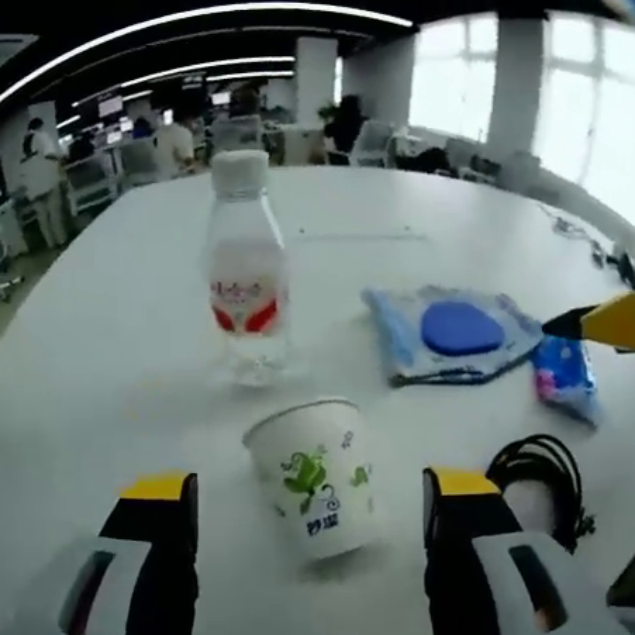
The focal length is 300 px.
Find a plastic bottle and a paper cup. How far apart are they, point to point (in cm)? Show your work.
Plastic bottle: at (245, 245), depth ≈ 16.0 cm
Paper cup: at (307, 449), depth ≈ 14.5 cm
Difference in the image plane ≈ 11.4 cm
Depth difference = 16.0 − 14.5 = 1.5 cm
Straight-line distance = √(difference in the image plane² + depth difference²) = √(11.4² + 1.5²) = 11.5 cm
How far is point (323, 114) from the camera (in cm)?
278.2
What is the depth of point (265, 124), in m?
2.40
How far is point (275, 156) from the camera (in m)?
2.66
